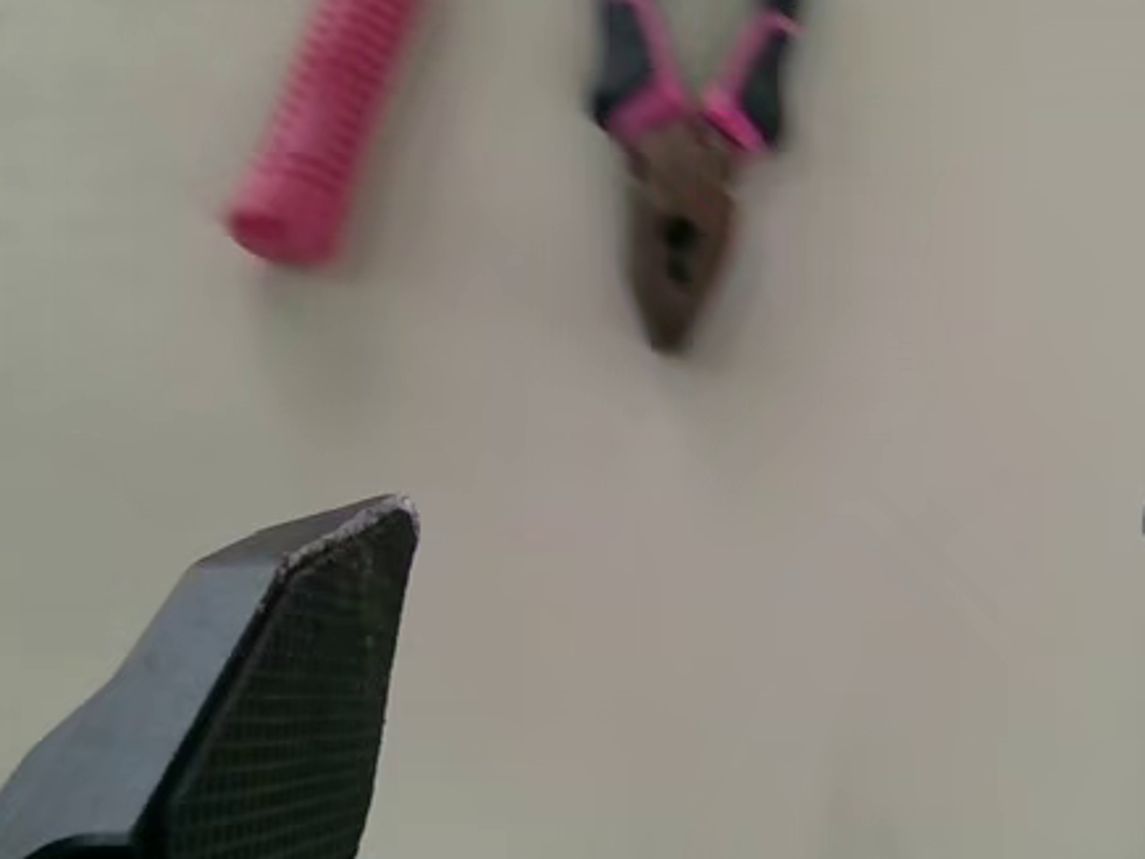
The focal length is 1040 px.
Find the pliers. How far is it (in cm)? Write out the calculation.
Pixel: (684, 145)
Endpoints: (592, 92), (783, 103)
Span in the image = sqrt((783 - 592)**2 + (103 - 92)**2) = 191 px
Physical span ~ 4.6 cm
Depth = focal length * physical span / span in the image = 1040 * 4.6 / 191 = 25.0 cm
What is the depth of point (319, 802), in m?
0.076
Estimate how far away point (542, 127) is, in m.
0.252
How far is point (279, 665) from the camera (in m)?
0.070
